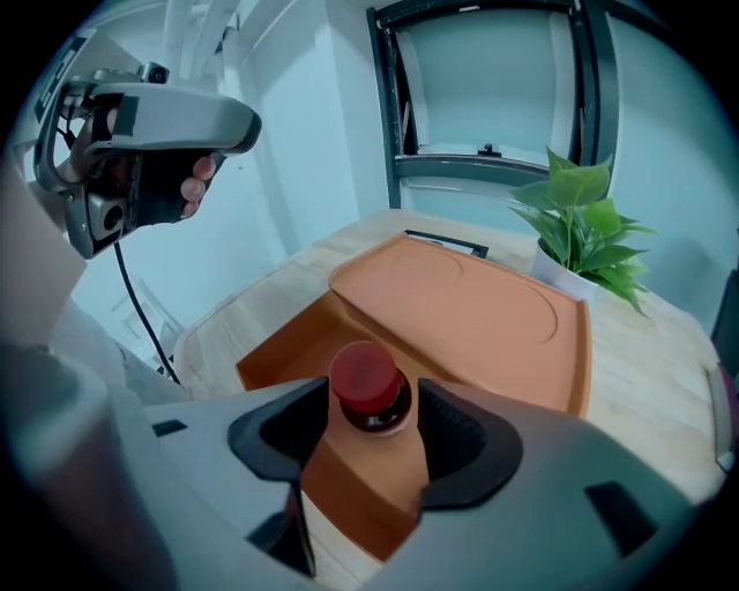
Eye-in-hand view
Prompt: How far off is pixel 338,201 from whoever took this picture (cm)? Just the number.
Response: 80

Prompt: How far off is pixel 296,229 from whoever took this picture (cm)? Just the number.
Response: 124

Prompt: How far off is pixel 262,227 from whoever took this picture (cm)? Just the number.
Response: 105

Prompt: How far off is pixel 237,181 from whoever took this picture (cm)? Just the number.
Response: 80

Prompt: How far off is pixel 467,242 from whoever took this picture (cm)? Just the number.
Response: 35

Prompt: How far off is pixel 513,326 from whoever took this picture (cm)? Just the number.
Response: 12

